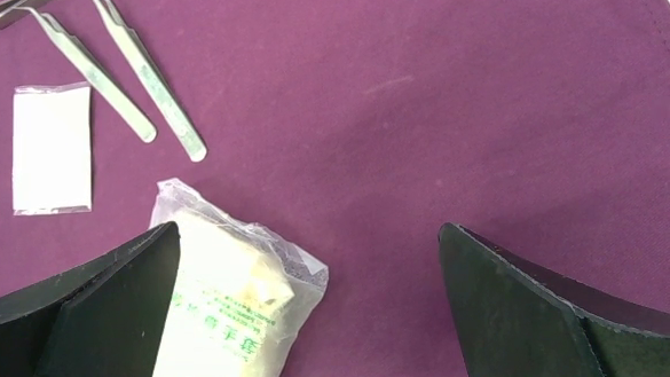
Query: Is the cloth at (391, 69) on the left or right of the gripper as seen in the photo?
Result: Right for the cloth at (391, 69).
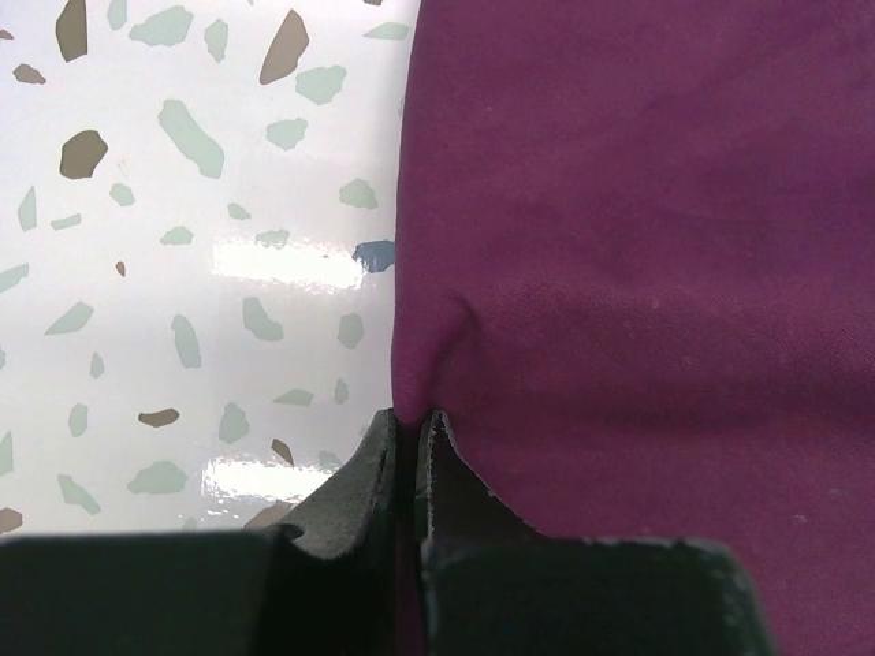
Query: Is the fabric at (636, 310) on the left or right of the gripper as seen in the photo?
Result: Right for the fabric at (636, 310).
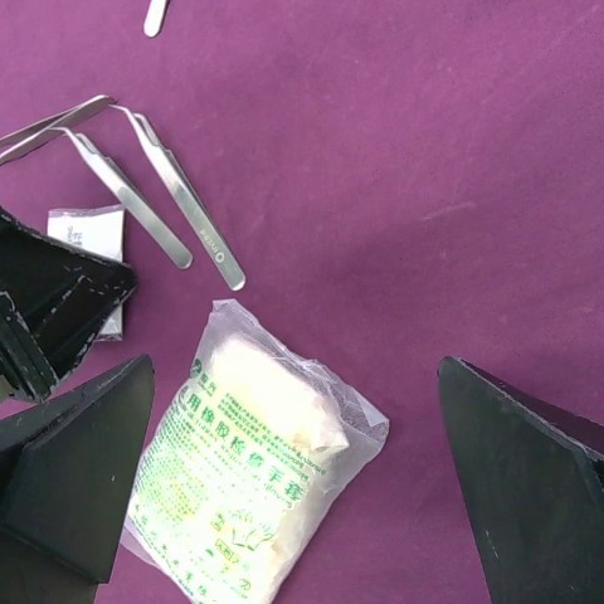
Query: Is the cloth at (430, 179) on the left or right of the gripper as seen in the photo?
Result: Right for the cloth at (430, 179).
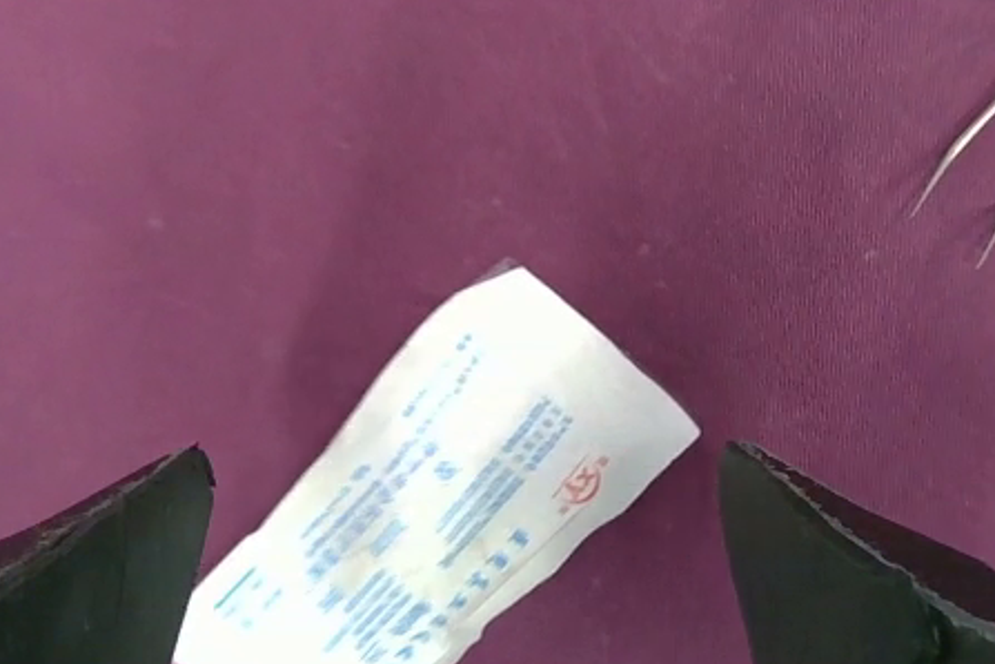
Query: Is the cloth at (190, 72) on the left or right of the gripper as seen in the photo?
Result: Left for the cloth at (190, 72).
